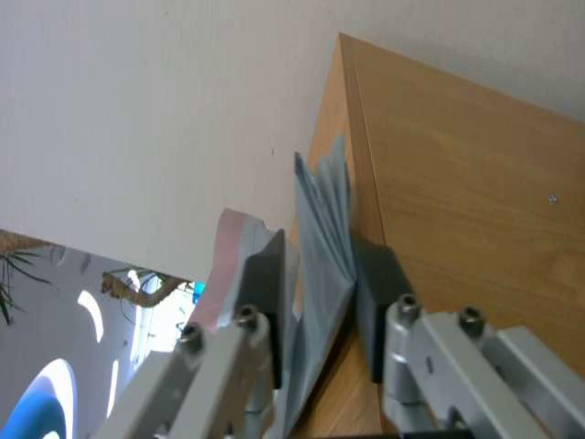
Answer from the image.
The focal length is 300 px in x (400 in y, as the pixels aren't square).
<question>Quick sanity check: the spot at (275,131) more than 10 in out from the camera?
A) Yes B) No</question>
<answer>A) Yes</answer>
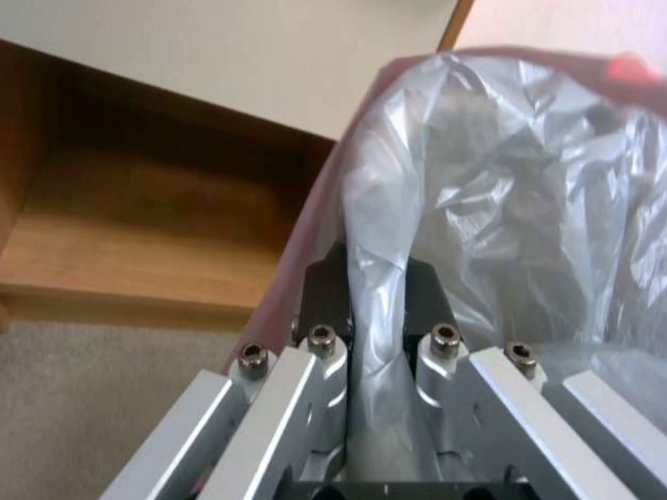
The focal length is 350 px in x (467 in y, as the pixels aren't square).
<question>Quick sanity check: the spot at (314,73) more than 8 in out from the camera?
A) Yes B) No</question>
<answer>A) Yes</answer>
